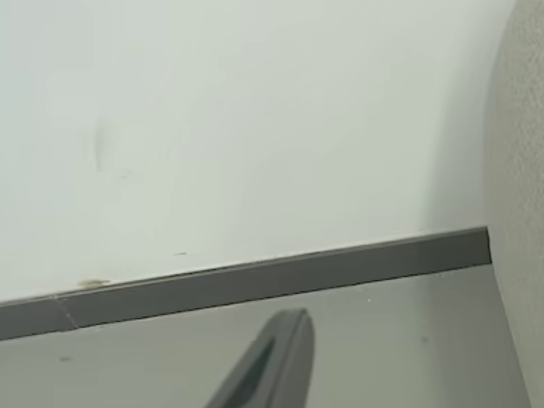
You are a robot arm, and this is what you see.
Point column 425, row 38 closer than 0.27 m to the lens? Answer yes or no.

No

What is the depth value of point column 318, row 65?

0.508 m

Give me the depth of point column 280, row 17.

0.488 m

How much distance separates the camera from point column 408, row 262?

0.628 m

